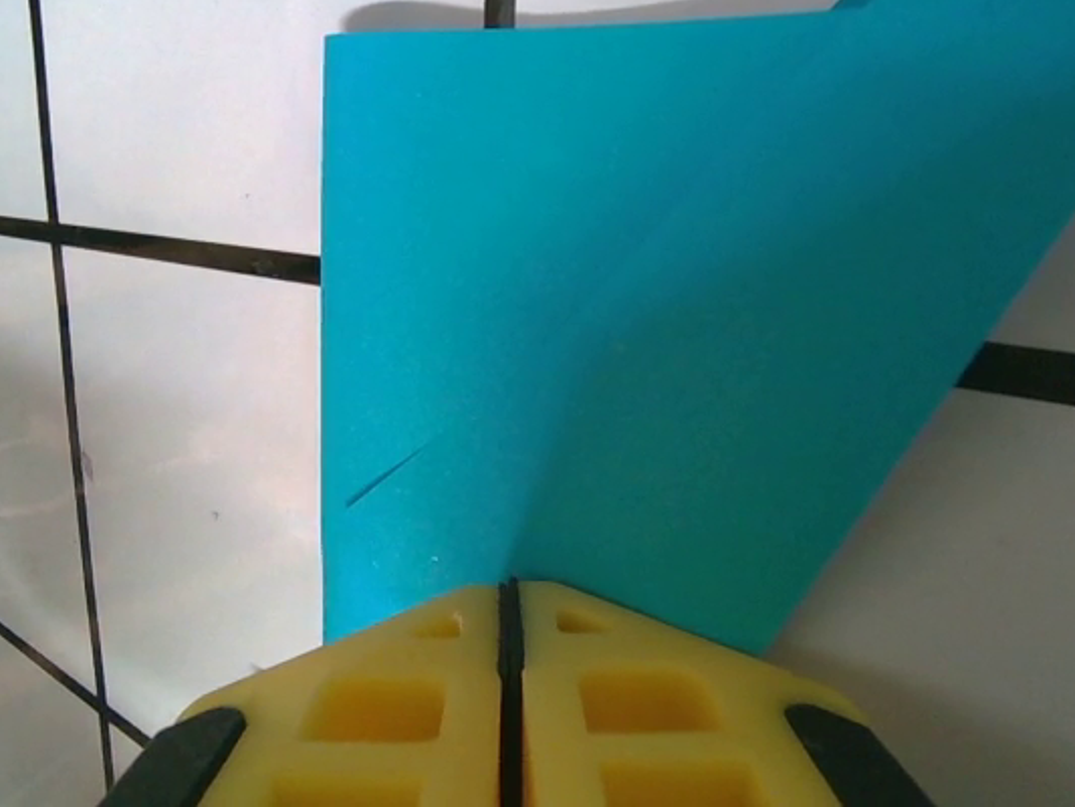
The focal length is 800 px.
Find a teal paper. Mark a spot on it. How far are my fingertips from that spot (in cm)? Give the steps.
Where the fingertips would meet: at (513, 625), depth ≈ 9.3 cm
Teal paper: at (660, 281), depth ≈ 7.2 cm
Ahead = object depth - fingertip depth = 7.2 - 9.3 = -2.1 cm
Right of the fingertips ≈ 1.3 cm
Down from the fingertips ≈ -3.9 cm
Straight-line distance = sqrt(ahead^2 + right^2 + down^2) = sqrt((-2.1)^2 + 1.3^2 + (-3.9)^2) = 4.6 cm
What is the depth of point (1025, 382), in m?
0.060
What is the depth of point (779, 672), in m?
0.068
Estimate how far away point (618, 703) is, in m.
0.072
